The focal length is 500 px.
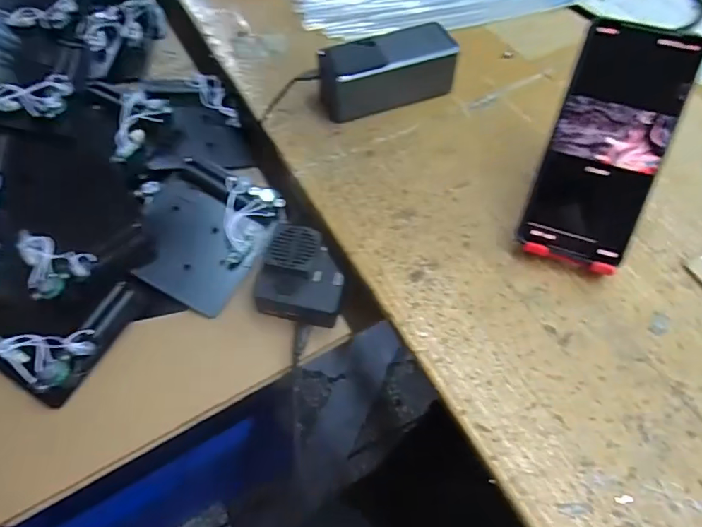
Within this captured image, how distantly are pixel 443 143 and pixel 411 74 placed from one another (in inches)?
2.85

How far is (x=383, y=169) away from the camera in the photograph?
1.479 feet

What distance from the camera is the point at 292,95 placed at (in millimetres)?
506

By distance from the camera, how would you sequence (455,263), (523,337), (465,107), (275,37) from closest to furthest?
(523,337) → (455,263) → (465,107) → (275,37)

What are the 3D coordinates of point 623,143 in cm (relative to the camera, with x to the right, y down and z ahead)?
(19.2, -8.4, 35.4)

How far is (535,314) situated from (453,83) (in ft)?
0.856

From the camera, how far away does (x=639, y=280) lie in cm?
38.3

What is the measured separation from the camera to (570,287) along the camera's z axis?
0.376 meters

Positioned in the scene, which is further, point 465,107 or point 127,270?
point 465,107

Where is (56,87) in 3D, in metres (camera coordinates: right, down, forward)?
(-0.297, -0.177, 0.506)

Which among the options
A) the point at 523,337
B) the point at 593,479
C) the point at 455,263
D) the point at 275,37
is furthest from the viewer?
the point at 275,37

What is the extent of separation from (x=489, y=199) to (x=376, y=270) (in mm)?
123

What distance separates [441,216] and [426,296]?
78 mm

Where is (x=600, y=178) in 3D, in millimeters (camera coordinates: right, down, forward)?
(179, -61, 360)

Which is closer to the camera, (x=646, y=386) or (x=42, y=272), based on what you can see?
(x=646, y=386)

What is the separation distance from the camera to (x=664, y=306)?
0.369 m

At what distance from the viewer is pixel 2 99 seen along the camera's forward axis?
0.483 m

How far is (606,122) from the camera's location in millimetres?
356

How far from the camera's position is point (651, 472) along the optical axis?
0.308m

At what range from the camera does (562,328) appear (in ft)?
1.184

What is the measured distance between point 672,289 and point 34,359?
0.490 metres

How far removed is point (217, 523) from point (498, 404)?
0.890 m

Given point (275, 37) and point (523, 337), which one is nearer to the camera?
point (523, 337)
